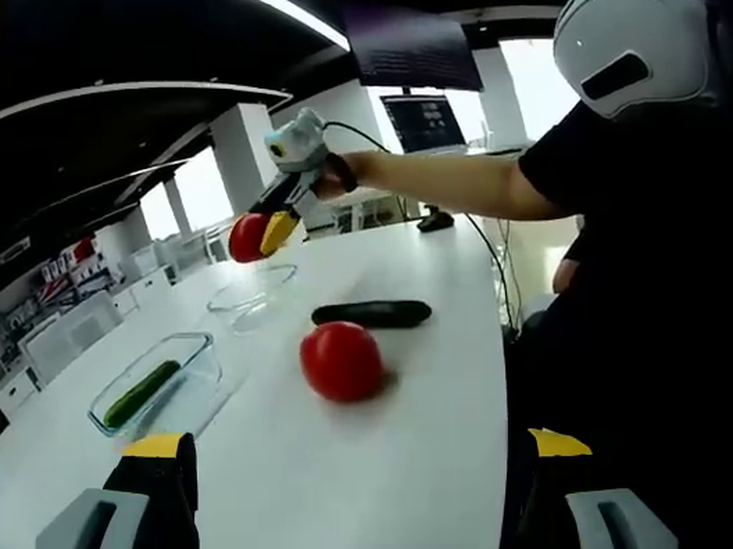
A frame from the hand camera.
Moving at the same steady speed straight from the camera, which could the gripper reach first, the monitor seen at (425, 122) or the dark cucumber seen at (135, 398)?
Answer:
The dark cucumber.
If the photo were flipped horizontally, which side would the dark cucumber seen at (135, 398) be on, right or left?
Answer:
Right.
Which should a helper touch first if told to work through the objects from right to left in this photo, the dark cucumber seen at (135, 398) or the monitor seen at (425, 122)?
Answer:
The monitor.
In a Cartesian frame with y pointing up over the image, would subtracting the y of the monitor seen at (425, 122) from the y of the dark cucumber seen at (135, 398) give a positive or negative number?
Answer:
Negative.
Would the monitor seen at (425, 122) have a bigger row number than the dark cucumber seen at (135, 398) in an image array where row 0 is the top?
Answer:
No.
